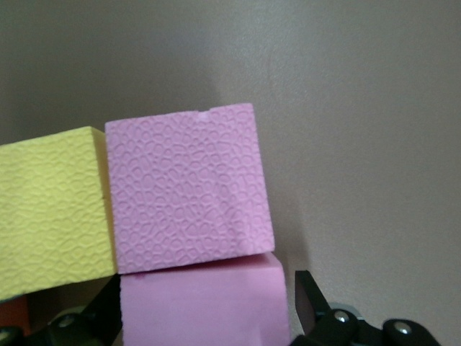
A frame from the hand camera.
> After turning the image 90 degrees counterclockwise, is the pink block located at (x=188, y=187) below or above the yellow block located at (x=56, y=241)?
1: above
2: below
1
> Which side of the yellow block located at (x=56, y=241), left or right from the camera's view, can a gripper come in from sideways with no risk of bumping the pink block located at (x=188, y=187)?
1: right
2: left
2
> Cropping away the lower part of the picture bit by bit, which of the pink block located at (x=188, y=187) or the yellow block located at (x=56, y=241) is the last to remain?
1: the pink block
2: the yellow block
1
